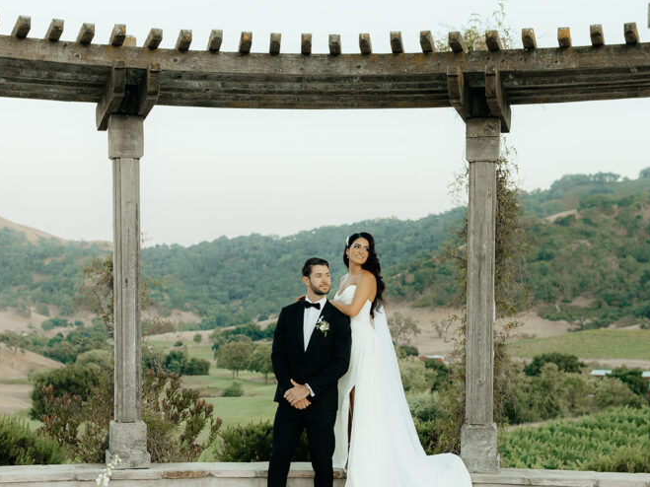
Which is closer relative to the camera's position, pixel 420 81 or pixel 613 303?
pixel 420 81

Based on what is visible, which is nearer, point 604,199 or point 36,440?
point 36,440

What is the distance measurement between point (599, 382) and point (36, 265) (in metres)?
15.4

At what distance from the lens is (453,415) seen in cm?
556

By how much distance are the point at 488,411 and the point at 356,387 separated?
0.80m

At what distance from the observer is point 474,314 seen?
514 cm

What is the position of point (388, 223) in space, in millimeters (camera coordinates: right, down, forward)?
(1495, -476, 20772)

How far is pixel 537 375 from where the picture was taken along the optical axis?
18.2 meters

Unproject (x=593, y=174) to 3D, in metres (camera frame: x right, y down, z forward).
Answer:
(9.93, -2.53, 32.54)

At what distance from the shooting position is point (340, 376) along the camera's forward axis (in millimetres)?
4873

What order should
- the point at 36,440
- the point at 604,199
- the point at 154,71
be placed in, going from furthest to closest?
the point at 604,199
the point at 36,440
the point at 154,71

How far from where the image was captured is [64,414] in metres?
6.69

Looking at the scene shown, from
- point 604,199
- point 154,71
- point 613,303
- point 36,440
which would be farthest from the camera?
point 604,199

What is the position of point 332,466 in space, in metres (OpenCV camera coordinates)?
(0.05, 1.30, 5.07)

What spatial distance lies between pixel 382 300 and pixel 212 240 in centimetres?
1425

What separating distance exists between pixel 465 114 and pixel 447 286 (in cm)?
1131

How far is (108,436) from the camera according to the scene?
17.5 ft

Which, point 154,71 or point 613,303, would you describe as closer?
point 154,71

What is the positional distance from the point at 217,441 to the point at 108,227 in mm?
1974

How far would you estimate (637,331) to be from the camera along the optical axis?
76.9 feet

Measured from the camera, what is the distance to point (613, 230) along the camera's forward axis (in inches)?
1069

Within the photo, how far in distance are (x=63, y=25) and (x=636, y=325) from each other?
71.5ft

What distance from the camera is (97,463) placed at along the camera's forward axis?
208 inches
